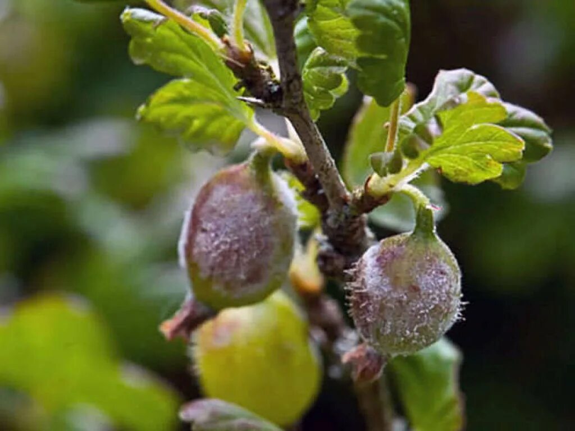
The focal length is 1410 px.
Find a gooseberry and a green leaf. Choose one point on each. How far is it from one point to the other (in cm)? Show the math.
Gooseberry: at (239, 235), depth ≈ 15.4 cm
Green leaf: at (191, 95), depth ≈ 16.0 cm
Gap in the image plane ≈ 1.7 cm
Depth gap = 16.0 - 15.4 = 0.6 cm
Distance = √(gap in the image plane² + depth gap²) = √(1.7² + 0.6²) = 1.8 cm
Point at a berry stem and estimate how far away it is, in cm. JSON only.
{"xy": [421, 211], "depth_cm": 14.2}
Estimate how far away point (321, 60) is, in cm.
14.1
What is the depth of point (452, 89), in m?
0.140
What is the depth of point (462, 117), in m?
0.138
